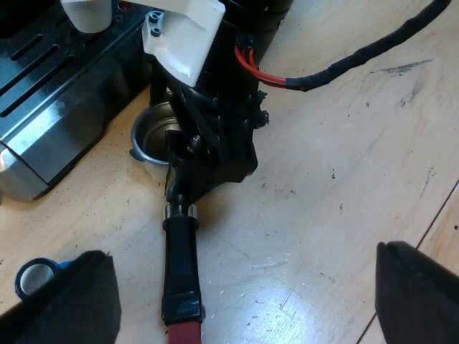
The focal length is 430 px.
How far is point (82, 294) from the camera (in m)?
0.10
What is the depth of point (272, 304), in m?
0.30
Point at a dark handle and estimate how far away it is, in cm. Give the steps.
Position in the image: (182, 301)
Edges: (182, 215), (182, 322)
Apparent size = 322 - 215 = 107 px
Physical size ≈ 7.0 cm
Distance = focal length · physical size / apparent size = 430 · 7.0 / 107 = 28.1 cm
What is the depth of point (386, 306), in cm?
11.2
